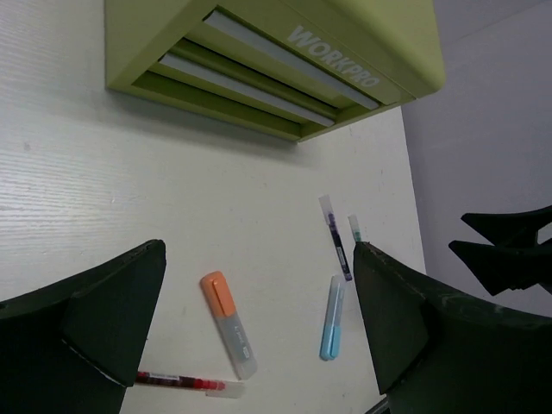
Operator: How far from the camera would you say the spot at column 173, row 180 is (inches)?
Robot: 13.4
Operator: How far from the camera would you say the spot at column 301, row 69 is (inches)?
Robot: 12.0
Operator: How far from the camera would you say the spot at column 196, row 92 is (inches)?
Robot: 14.0
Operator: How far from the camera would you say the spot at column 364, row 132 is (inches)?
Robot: 26.4
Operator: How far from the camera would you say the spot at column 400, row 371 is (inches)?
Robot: 3.7
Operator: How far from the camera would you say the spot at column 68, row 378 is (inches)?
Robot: 3.2
